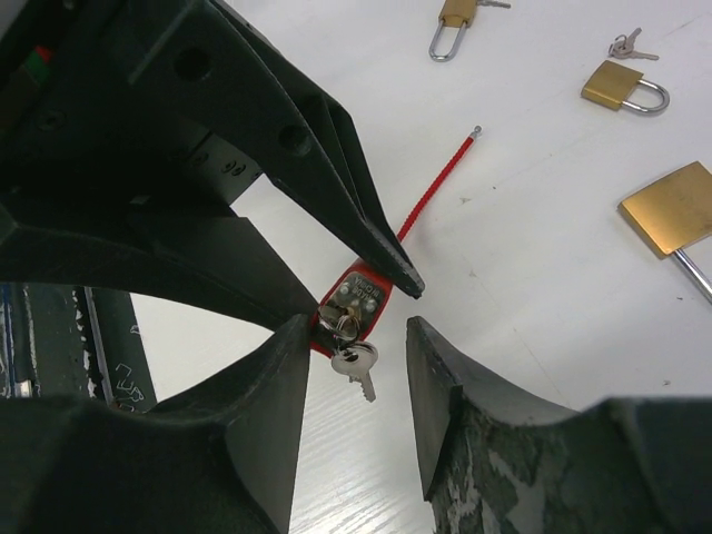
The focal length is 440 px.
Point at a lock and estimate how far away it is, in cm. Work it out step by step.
Location: (612, 83)
Edge pixels: (591, 76), (667, 107)
Span in the image = √((667 - 591)² + (107 - 76)²) = 82 px
Actual span ≈ 6.0 cm
Depth = focal length × actual span / span in the image = 440 × 6.0 / 82 = 32.2 cm
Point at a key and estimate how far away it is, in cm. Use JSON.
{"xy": [354, 361], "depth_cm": 14.8}
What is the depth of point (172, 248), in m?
0.126
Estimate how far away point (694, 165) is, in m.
0.283
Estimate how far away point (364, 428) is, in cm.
27.2
